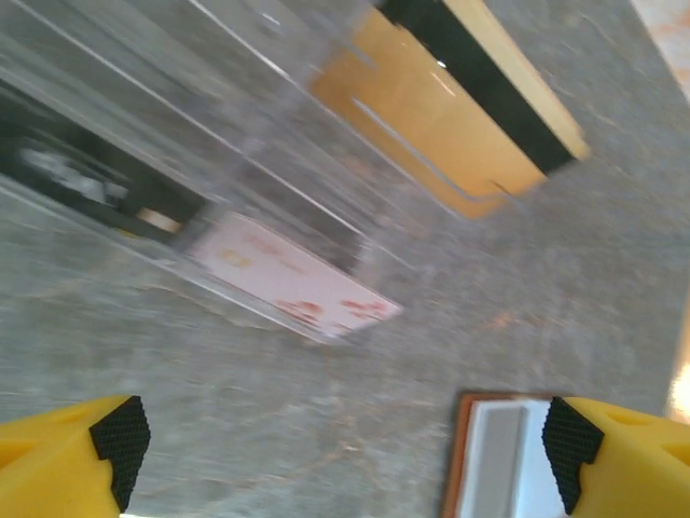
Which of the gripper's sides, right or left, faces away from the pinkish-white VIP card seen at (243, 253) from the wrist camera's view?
right
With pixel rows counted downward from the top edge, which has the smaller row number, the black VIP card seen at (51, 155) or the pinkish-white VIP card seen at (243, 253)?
the black VIP card
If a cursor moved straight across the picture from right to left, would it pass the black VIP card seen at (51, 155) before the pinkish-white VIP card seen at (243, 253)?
no
